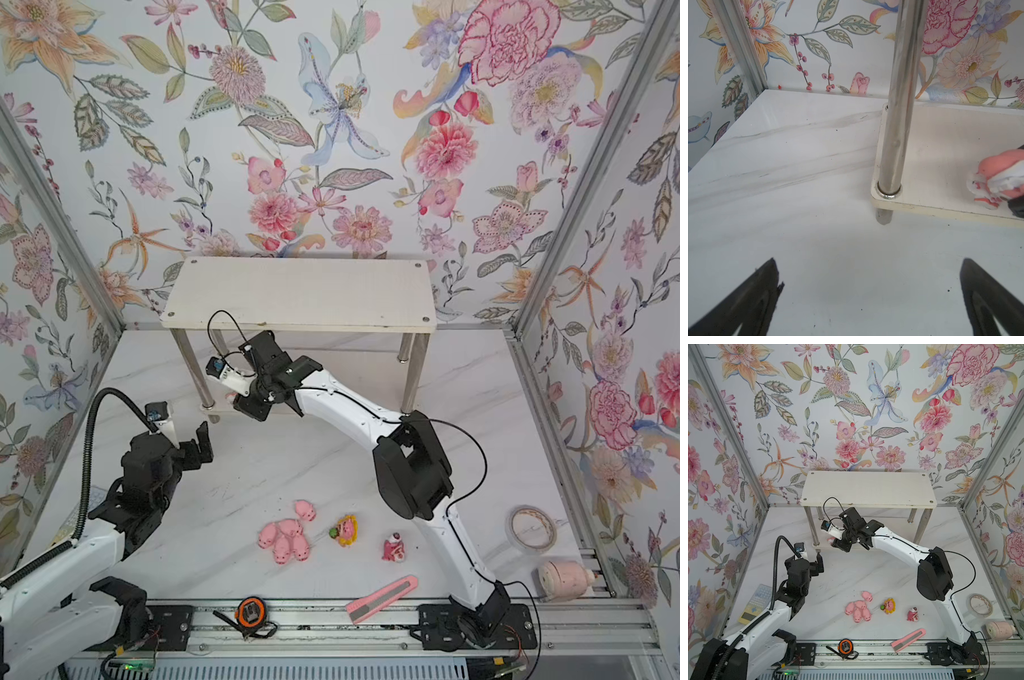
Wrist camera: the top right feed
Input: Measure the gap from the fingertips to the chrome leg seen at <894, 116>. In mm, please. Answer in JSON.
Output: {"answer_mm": 100}
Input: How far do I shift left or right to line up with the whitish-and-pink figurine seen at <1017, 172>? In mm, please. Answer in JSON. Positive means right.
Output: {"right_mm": 94}
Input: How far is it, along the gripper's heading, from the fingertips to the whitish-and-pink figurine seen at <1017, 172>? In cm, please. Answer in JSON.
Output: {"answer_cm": 4.3}
